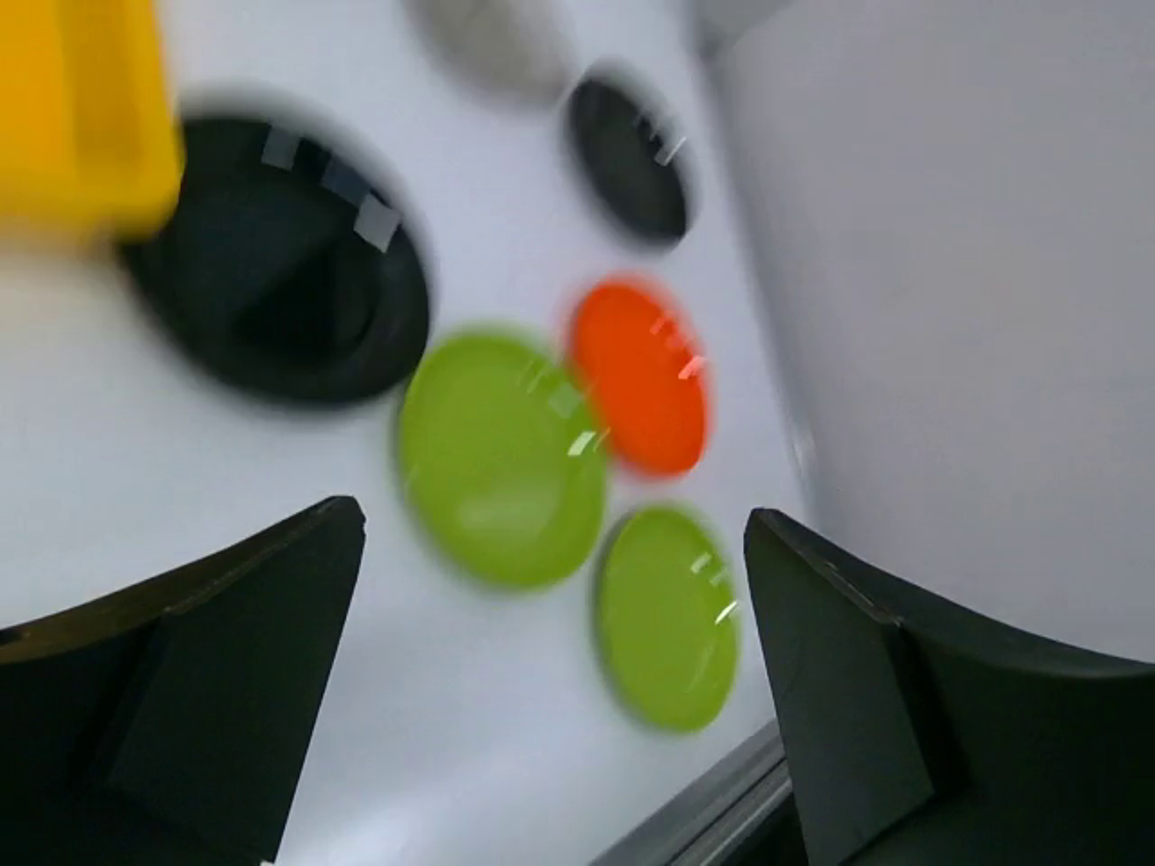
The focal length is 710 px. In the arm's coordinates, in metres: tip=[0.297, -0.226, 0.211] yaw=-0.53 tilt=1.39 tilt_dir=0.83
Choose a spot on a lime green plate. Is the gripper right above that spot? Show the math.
Lime green plate: pixel (502, 459)
Going straight down, the gripper lands at: (189, 615)
Offset right in the image: about 0.147 m
Offset up in the image: about 0.107 m
Image right, in the arm's axes = (cos(yaw), sin(yaw)) = (cos(-0.53), sin(-0.53)) = (0.863, -0.506)
Image up, in the arm's axes = (-sin(yaw), cos(yaw)) = (0.506, 0.863)
Move = offset right * image right + offset up * image up = 0.147 * (0.863, -0.506) + 0.107 * (0.506, 0.863) = (0.181, 0.018) m
Goal = tip + move = (0.297, -0.226) + (0.181, 0.018) = (0.478, -0.208) m
Distance to move = sqrt(0.181^2 + 0.018^2) = 0.182 m
Lined up (within 0.02 m)? 0.182 >= 0.02, so no
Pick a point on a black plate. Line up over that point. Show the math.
Black plate: pixel (282, 275)
Going straight down, the gripper lands at: (189, 615)
Offset right in the image: about 0.004 m
Offset up in the image: about 0.155 m
Image right, in the arm's axes = (cos(yaw), sin(yaw)) = (cos(-0.53), sin(-0.53)) = (0.863, -0.506)
Image up, in the arm's axes = (-sin(yaw), cos(yaw)) = (0.506, 0.863)
Move = offset right * image right + offset up * image up = 0.004 * (0.863, -0.506) + 0.155 * (0.506, 0.863) = (0.082, 0.132) m
Goal = tip + move = (0.297, -0.226) + (0.082, 0.132) = (0.379, -0.094) m
Distance to move = sqrt(0.082^2 + 0.132^2) = 0.155 m
Already lined up (within 0.02 m)? 0.155 >= 0.02, so no
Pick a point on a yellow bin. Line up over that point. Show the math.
Yellow bin: pixel (91, 136)
Going straight down, the gripper lands at: (189, 615)
Offset right in the image: about -0.081 m
Offset up in the image: about 0.166 m
Image right, in the arm's axes = (cos(yaw), sin(yaw)) = (cos(-0.53), sin(-0.53)) = (0.863, -0.506)
Image up, in the arm's axes = (-sin(yaw), cos(yaw)) = (0.506, 0.863)
Move = offset right * image right + offset up * image up = -0.081 * (0.863, -0.506) + 0.166 * (0.506, 0.863) = (0.014, 0.184) m
Goal = tip + move = (0.297, -0.226) + (0.014, 0.184) = (0.311, -0.042) m
Distance to move = sqrt(0.014^2 + 0.184^2) = 0.185 m
Already lined up (within 0.02 m)? 0.185 >= 0.02, so no
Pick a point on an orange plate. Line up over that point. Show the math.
Orange plate: pixel (636, 352)
Going straight down, the gripper lands at: (189, 615)
Offset right in the image: about 0.265 m
Offset up in the image: about 0.227 m
Image right, in the arm's axes = (cos(yaw), sin(yaw)) = (cos(-0.53), sin(-0.53)) = (0.863, -0.506)
Image up, in the arm's axes = (-sin(yaw), cos(yaw)) = (0.506, 0.863)
Move = offset right * image right + offset up * image up = 0.265 * (0.863, -0.506) + 0.227 * (0.506, 0.863) = (0.344, 0.062) m
Goal = tip + move = (0.297, -0.226) + (0.344, 0.062) = (0.641, -0.164) m
Distance to move = sqrt(0.344^2 + 0.062^2) = 0.350 m
Already lined up (within 0.02 m)? 0.350 >= 0.02, so no
